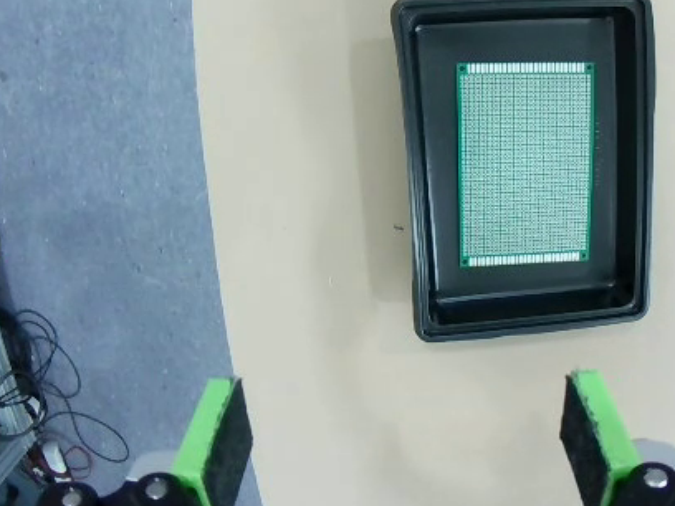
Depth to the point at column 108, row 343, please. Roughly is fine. It's about 1.45 meters away.
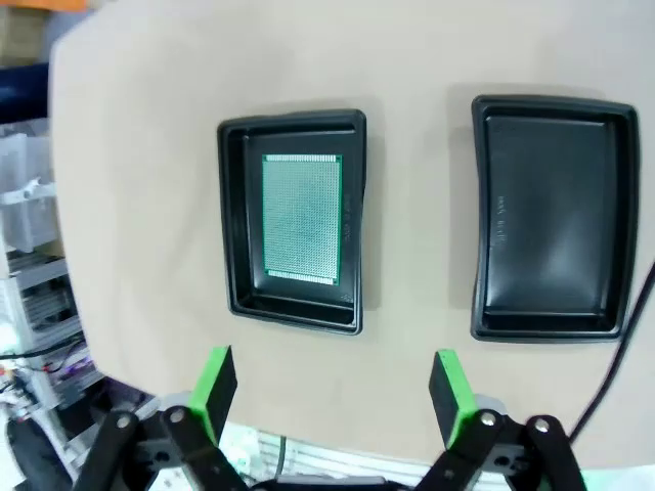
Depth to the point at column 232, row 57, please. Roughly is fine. It's about 0.32 meters away.
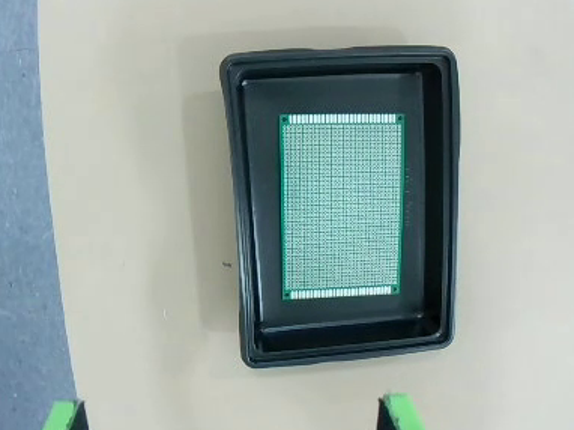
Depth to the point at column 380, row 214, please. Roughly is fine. It's about 0.35 meters away.
